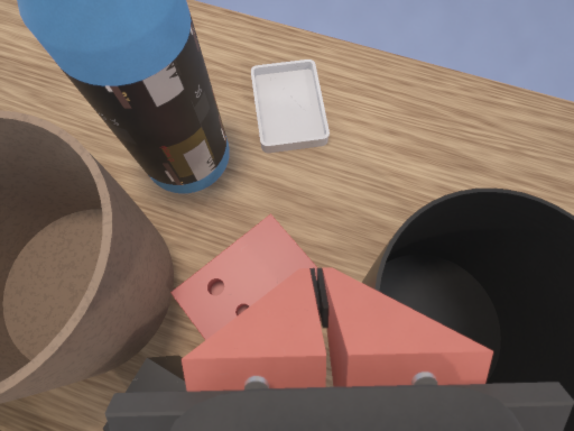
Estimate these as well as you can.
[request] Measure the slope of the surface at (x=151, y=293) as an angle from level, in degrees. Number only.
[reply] 87
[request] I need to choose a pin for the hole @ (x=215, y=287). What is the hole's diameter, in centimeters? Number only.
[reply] 1
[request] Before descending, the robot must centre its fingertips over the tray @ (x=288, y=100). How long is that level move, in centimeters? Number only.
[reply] 15
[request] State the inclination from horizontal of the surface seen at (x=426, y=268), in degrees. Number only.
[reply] 0
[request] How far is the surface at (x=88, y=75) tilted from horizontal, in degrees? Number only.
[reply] 90
